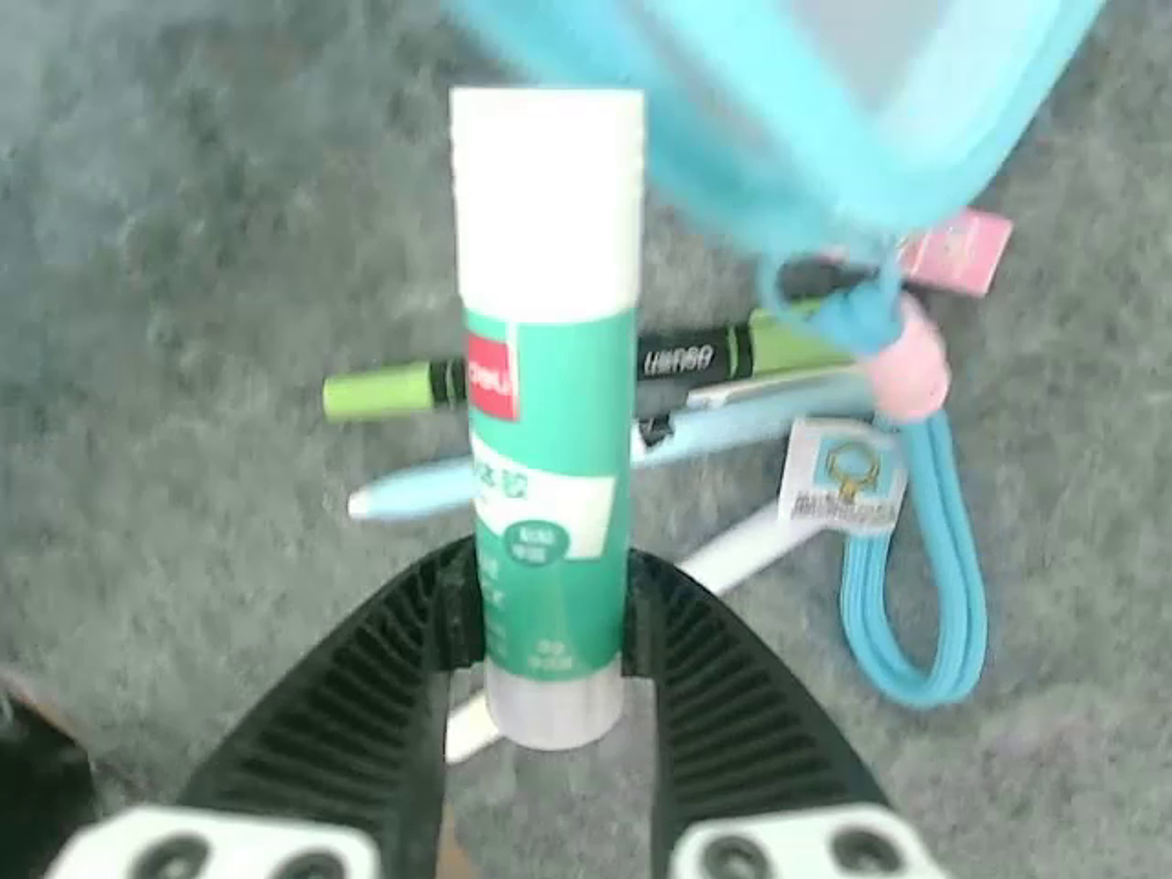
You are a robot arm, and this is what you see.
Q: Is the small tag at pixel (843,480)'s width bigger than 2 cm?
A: Yes.
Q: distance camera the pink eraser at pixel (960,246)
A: Approximately 18.9 cm.
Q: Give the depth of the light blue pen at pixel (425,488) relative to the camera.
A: It's 21.0 cm away.
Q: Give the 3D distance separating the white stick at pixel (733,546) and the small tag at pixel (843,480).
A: About 3.3 cm apart.
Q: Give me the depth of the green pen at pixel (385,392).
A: 19.9 cm or so.
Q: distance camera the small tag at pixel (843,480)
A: Looks like 21.5 cm.
